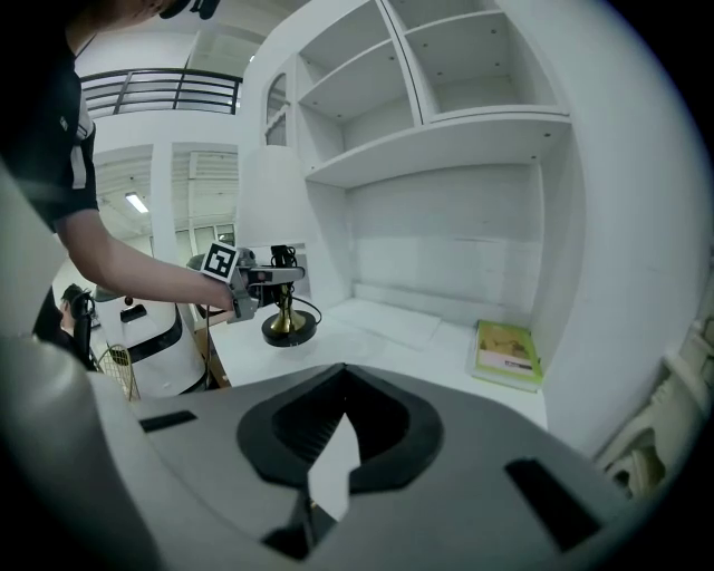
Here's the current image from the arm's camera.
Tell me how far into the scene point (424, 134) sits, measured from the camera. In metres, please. 0.262 metres
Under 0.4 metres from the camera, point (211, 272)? Yes
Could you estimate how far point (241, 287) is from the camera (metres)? 0.263 metres
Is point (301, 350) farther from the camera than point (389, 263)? No
